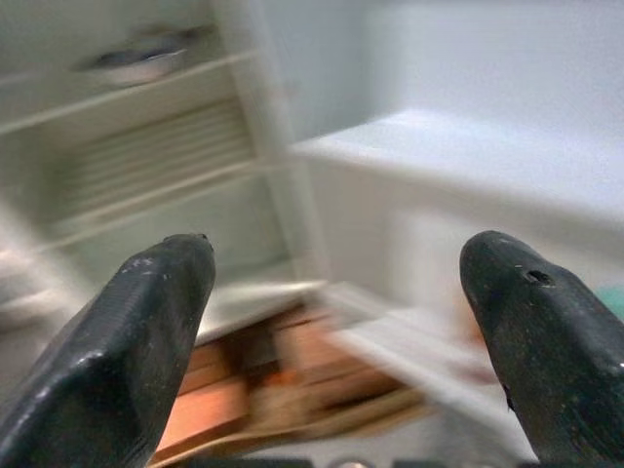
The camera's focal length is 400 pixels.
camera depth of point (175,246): 85 mm
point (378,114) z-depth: 354 mm
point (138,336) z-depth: 62 mm
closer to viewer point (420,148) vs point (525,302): point (525,302)
